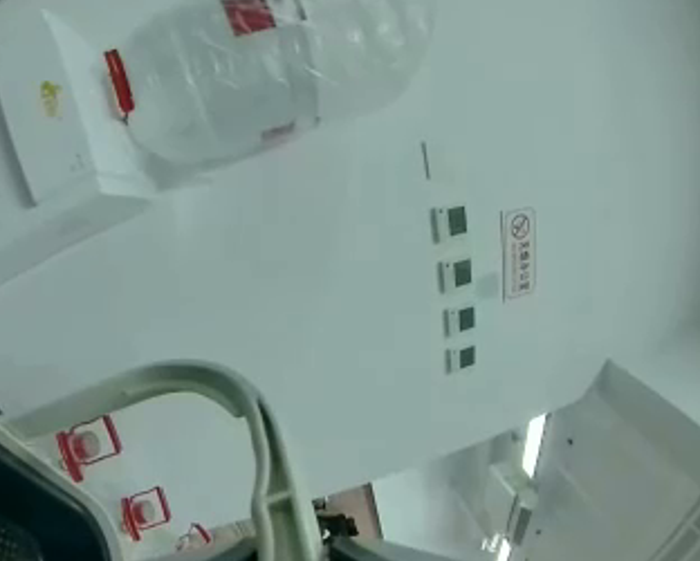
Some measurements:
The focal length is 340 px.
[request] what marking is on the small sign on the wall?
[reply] it has a round prohibition symbol with a slash, next to some red characters.
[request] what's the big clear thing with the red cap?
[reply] a large plastic bottle
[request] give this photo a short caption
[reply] sideways view of an office wall
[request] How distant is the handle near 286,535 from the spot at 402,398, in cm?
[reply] 87.4cm
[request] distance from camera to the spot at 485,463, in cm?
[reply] 332.9cm
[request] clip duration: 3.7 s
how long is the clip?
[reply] the clip lasts 3.7 seconds.
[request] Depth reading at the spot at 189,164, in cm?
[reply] 62.1cm
